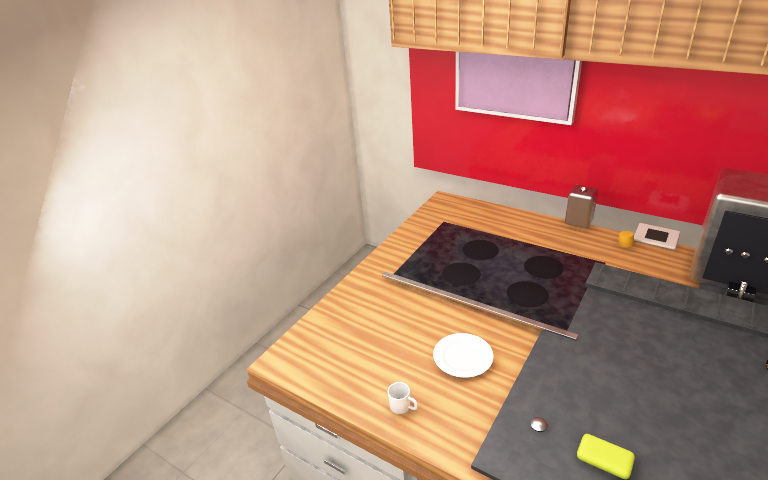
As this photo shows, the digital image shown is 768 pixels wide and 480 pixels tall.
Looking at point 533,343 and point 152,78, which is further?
point 152,78

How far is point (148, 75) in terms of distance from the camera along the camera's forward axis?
238.2 centimetres

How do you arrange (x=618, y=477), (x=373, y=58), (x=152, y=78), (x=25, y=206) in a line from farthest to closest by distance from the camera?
1. (x=373, y=58)
2. (x=152, y=78)
3. (x=25, y=206)
4. (x=618, y=477)

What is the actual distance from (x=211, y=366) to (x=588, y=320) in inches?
88.89

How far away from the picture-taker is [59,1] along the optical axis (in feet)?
6.555

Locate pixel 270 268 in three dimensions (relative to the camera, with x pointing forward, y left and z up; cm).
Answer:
(345.0, 76.7, -19.3)

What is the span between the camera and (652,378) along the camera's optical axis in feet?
6.191

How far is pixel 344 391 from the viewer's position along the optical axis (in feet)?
6.461

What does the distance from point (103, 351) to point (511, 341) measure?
6.479 ft

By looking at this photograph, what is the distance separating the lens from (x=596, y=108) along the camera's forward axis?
106.12 inches

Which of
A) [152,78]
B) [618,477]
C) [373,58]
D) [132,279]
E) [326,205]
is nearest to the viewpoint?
[618,477]

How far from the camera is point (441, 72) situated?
307.5cm

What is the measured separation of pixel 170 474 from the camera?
107.32 inches

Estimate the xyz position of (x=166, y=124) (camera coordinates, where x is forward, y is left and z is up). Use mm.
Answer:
(2523, 1076, 571)

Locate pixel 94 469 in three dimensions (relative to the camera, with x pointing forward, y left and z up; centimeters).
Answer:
(266.4, 151.2, -119.8)

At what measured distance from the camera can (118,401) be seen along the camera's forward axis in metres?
2.686

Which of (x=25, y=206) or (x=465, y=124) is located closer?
(x=25, y=206)

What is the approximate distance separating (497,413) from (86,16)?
225.7cm

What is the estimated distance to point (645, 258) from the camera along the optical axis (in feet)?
8.273

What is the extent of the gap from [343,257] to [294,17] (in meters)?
1.866

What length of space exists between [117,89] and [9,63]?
0.424 metres

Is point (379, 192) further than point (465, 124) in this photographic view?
Yes

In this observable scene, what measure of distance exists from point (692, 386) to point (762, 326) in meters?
0.470
